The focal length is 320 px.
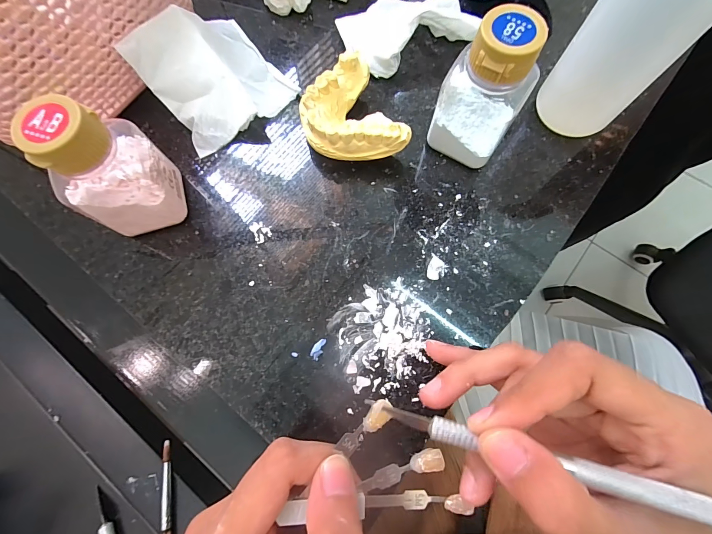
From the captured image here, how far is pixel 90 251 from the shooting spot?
0.191 metres

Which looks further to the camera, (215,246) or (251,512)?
(215,246)

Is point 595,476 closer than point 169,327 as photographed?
Yes

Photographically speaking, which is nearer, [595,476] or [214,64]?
[595,476]

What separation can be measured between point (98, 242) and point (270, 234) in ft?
0.345

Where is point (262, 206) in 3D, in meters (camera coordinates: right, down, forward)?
(-0.057, -0.037, 0.196)

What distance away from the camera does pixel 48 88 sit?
0.171 meters

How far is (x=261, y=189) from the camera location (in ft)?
0.656

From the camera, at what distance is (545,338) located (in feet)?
1.736

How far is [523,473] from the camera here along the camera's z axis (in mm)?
101

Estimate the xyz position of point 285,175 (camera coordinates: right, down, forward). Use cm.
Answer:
(-4.5, -5.8, 20.3)

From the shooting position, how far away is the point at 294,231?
192mm

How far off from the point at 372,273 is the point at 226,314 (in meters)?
0.086

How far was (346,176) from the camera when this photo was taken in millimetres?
202

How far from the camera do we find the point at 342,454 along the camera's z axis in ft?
0.412

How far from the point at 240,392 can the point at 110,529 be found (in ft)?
0.509

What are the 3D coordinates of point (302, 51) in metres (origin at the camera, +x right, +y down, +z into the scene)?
(-0.039, -0.157, 0.232)

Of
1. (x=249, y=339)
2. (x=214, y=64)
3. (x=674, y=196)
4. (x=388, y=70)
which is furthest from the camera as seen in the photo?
(x=674, y=196)

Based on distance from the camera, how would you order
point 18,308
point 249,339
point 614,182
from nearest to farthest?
point 249,339 → point 18,308 → point 614,182

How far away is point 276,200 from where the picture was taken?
19.8 centimetres

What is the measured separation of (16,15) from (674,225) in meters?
1.608

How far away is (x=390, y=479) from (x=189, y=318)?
132 mm

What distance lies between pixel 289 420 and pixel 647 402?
0.147m
